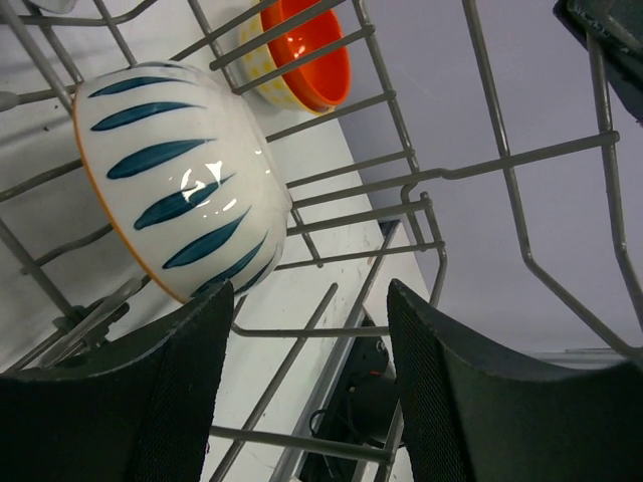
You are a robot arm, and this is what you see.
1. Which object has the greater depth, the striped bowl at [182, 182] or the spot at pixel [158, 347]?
striped bowl at [182, 182]
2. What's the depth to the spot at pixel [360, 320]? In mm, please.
471
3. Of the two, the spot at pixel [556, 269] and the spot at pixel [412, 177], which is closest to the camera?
spot at pixel [412, 177]
